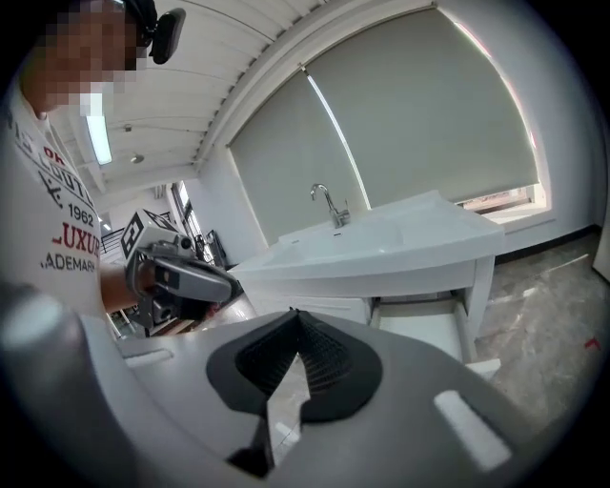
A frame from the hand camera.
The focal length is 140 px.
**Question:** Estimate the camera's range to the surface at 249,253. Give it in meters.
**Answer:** roughly 2.64 m

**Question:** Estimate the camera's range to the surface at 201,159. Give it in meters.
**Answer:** roughly 2.32 m

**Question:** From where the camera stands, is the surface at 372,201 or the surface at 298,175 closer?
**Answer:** the surface at 372,201

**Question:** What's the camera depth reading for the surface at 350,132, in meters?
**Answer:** roughly 1.21 m

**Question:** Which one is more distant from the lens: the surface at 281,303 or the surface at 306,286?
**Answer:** the surface at 281,303

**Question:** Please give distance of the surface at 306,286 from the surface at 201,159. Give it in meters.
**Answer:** roughly 3.27 m

